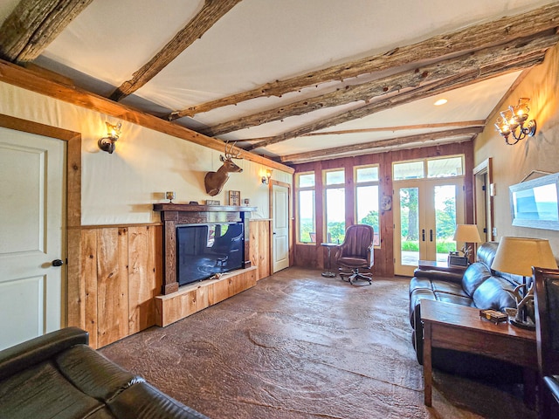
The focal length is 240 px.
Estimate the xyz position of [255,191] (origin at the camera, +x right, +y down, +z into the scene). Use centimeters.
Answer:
(-50, -37, 507)

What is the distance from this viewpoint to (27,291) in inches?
83.9

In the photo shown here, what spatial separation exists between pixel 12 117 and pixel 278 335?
3.19 meters

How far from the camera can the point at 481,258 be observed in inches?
121

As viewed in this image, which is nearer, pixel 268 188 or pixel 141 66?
pixel 141 66

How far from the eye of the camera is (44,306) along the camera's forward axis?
2.22 meters

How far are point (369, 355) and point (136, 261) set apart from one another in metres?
2.76

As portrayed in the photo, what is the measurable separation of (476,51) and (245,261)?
4.18 metres

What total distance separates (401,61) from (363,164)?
144 inches

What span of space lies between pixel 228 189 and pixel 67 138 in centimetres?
235

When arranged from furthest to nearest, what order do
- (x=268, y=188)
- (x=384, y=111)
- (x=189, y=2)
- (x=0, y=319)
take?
(x=268, y=188) → (x=384, y=111) → (x=0, y=319) → (x=189, y=2)

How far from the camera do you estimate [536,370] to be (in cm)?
158

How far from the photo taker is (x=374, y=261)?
5.49m

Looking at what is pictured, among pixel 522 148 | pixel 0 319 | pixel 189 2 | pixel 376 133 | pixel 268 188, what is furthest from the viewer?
pixel 268 188

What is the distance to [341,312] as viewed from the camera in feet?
11.1

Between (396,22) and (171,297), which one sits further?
(171,297)

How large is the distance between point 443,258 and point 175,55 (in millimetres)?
5559

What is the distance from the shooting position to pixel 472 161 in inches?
184

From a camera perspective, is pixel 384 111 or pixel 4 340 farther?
pixel 384 111

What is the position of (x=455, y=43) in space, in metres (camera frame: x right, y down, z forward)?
(1.42, -1.34, 1.96)

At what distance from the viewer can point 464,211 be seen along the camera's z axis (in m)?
4.74

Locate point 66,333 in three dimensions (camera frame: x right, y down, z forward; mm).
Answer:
(-1195, 694, 1369)

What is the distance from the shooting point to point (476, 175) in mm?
4422
